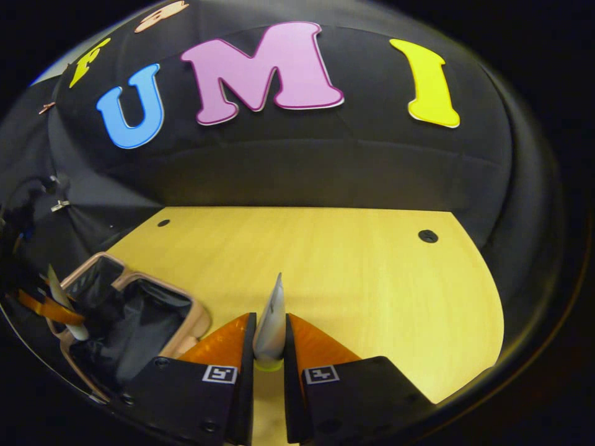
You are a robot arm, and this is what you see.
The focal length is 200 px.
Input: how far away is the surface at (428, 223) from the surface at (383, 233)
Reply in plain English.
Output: Looks like 16.0 cm.
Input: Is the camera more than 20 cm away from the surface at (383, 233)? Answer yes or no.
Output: Yes.
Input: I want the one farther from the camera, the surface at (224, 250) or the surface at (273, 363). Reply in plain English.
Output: It would be the surface at (224, 250).
